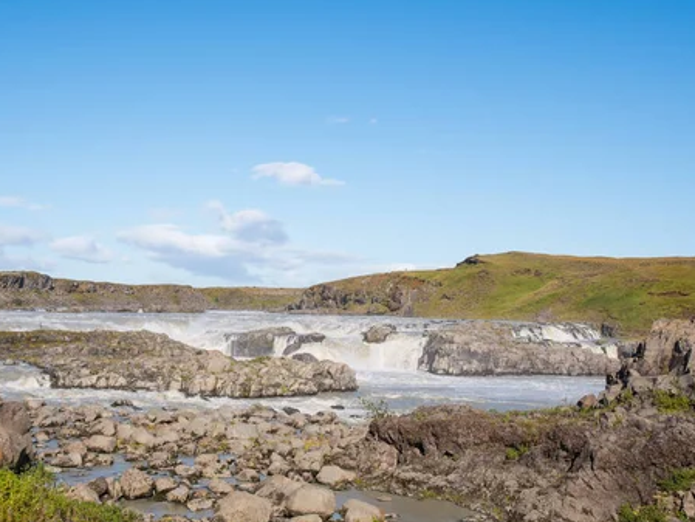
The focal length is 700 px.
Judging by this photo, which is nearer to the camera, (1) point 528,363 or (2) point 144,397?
(2) point 144,397

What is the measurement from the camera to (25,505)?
11.4 metres

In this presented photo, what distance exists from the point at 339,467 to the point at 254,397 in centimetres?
2318

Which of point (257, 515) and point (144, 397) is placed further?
point (144, 397)

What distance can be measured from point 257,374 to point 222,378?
9.48ft

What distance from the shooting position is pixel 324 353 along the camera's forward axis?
71804mm

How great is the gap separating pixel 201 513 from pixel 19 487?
33.6ft

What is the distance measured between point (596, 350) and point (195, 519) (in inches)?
2482

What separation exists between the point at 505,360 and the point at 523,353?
2.26 metres

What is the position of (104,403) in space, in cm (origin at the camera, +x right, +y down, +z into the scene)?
(-1551, 911, 4384)

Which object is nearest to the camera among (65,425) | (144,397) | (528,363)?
(65,425)

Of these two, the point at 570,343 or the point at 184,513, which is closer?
the point at 184,513

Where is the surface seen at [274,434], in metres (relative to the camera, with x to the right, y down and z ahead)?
(-3.60, 8.59, 34.22)

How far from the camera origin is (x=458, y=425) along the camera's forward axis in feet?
85.4

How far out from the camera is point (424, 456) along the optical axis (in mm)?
26213

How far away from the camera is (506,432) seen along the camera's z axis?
25.3 m

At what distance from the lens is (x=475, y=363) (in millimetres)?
69004

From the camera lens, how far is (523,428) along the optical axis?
25.3 m

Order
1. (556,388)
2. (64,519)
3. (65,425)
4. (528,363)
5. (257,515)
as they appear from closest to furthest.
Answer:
(64,519) → (257,515) → (65,425) → (556,388) → (528,363)

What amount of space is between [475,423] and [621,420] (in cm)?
504

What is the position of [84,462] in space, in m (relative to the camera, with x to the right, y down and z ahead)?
(-10.62, 8.13, 27.64)

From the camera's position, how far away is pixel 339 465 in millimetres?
27433

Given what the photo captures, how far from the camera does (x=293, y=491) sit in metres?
21.5
